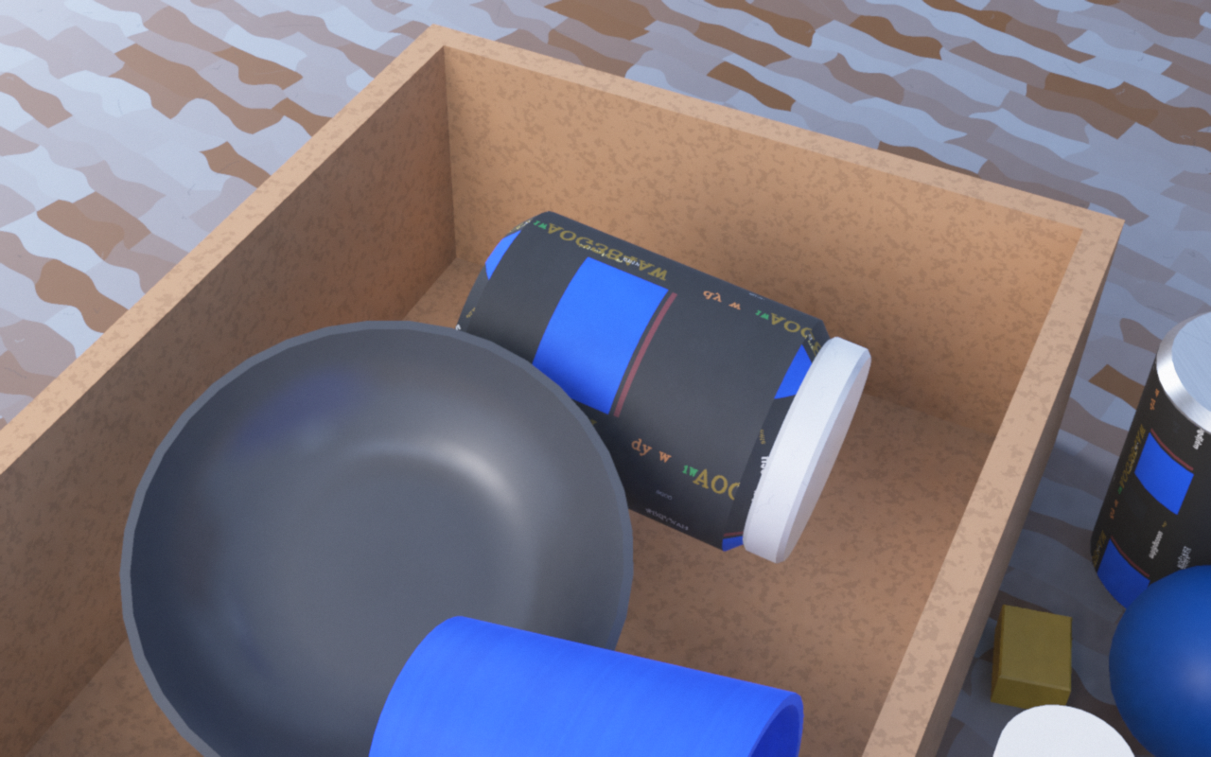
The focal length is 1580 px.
Measured from the camera, the jar located at (677, 378) is fifty-one centimetres away.
In terms of distance to the camera, between the block located at (1031, 659) and pixel (234, 399) the larger belongs to the block located at (1031, 659).
Pixel (1143, 470) lies at roughly fifty-seven centimetres from the camera.
A straight line from pixel (1143, 470) to the bowl located at (360, 531) would be twenty-eight centimetres long.
The distance between the lens and the bowl located at (360, 531) is fifty-one centimetres.
Pixel (672, 224) appears at a camera distance of sixty-eight centimetres.
Of pixel (375, 466) and pixel (224, 70), the more distant from the viewpoint is pixel (224, 70).
